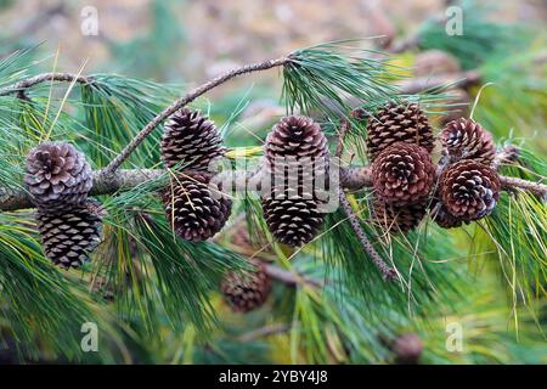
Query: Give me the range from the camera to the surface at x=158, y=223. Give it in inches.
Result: ~47.8 inches.
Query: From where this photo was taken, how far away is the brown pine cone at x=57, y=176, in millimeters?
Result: ~1121 millimeters.
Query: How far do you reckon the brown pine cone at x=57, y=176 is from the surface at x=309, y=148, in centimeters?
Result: ~24.4 centimeters.
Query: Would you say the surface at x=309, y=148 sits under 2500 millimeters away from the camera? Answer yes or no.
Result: Yes.
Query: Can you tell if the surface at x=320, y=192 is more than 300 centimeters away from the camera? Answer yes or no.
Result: No.
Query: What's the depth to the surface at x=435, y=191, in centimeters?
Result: ~114.7 centimeters.
